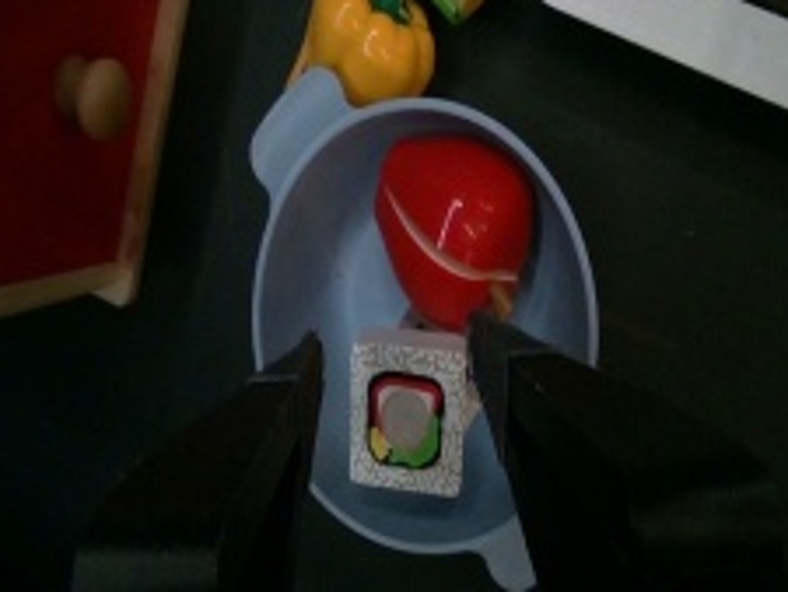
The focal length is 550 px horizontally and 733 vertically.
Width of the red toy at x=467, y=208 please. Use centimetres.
about 5.3cm

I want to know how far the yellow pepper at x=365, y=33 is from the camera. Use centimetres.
about 20.9cm

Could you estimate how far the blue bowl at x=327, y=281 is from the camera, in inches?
about 9.4in

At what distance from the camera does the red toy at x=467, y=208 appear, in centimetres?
about 19.0cm

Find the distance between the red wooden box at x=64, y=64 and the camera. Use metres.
about 0.218m

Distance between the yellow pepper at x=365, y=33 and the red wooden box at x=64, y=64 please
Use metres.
about 0.121m

